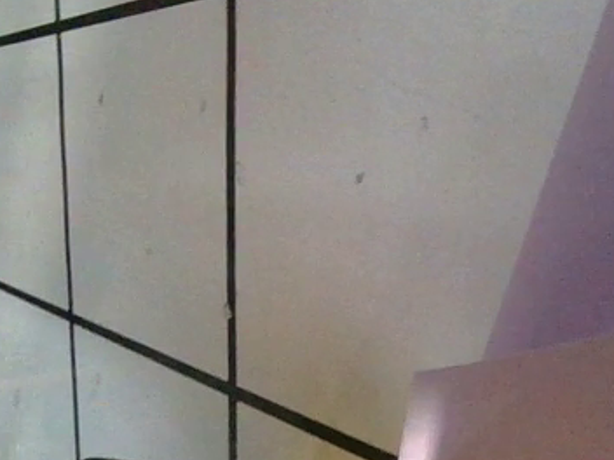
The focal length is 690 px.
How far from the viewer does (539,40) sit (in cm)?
10.7

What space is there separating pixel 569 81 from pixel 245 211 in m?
0.087

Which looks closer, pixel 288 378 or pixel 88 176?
pixel 288 378

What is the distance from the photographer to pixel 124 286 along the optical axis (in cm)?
21.9

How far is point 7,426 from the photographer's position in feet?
1.043

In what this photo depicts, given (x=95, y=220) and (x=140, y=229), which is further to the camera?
(x=95, y=220)

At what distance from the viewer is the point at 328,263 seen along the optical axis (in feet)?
0.482

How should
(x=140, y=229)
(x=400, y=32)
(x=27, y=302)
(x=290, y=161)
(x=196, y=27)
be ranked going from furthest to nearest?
(x=27, y=302), (x=140, y=229), (x=196, y=27), (x=290, y=161), (x=400, y=32)

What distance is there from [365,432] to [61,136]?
160 millimetres

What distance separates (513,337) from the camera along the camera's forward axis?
0.113m

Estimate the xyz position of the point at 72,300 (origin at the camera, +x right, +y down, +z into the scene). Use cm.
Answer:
(-8.3, 2.6, 25.1)

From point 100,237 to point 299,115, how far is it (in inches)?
4.15

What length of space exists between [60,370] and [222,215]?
0.128 metres

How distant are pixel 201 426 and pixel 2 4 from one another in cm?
18.7

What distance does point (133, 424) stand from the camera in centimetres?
22.3

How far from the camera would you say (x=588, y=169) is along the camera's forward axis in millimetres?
102

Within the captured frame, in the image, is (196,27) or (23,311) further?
(23,311)

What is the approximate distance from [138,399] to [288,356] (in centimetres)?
8.0

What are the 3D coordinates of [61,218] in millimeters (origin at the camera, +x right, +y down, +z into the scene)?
(-86, -4, 251)

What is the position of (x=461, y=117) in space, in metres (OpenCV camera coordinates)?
(0.027, -0.019, 0.119)

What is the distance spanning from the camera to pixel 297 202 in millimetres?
154

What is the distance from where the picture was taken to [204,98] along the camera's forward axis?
178 millimetres

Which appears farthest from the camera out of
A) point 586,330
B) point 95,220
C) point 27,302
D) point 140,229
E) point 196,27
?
point 27,302
